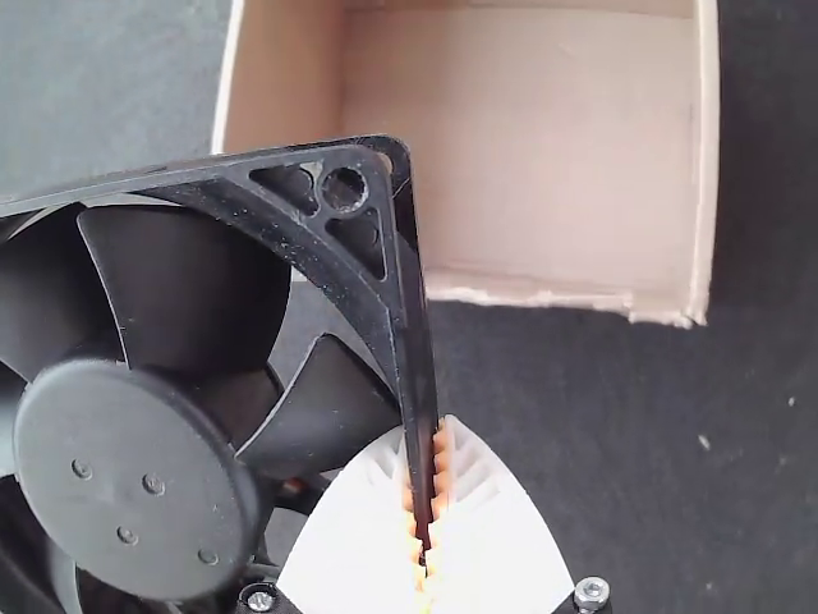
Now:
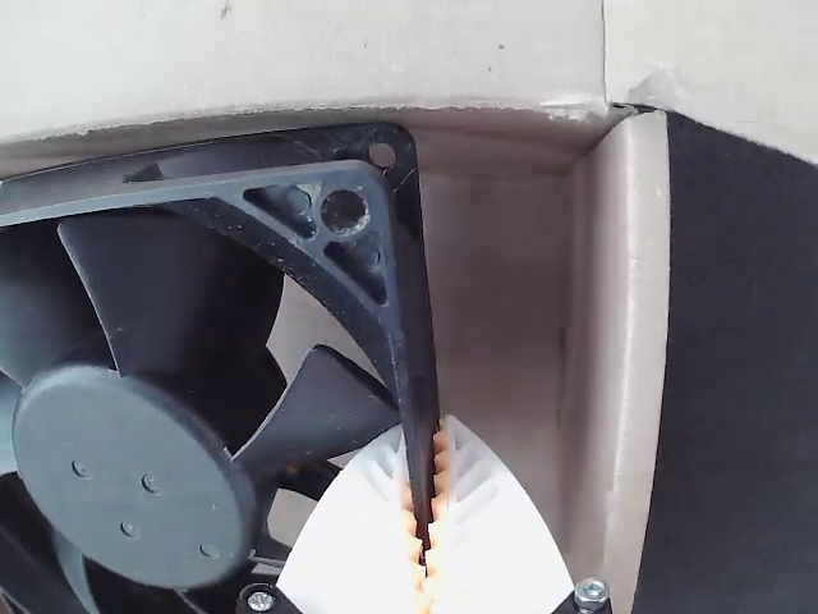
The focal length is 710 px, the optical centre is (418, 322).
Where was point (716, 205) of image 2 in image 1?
[772, 51]
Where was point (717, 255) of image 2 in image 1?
[775, 78]
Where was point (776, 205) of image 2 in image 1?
[808, 55]
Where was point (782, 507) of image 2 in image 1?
out of view
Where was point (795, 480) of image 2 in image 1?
out of view
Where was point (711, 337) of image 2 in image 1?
[775, 124]
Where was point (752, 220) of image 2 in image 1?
[794, 61]
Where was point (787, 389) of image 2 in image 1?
out of view
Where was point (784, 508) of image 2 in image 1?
out of view
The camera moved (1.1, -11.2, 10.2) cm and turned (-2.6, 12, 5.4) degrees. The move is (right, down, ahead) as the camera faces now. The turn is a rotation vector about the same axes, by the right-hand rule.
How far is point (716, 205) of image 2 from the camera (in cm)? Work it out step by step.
Same point in image 1: (772, 51)
Lens distortion: too large to triangulate
Depth ≈ 16.8 cm
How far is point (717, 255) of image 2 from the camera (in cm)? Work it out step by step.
Same point in image 1: (775, 78)
Lens distortion: too large to triangulate
Depth ≈ 16.9 cm
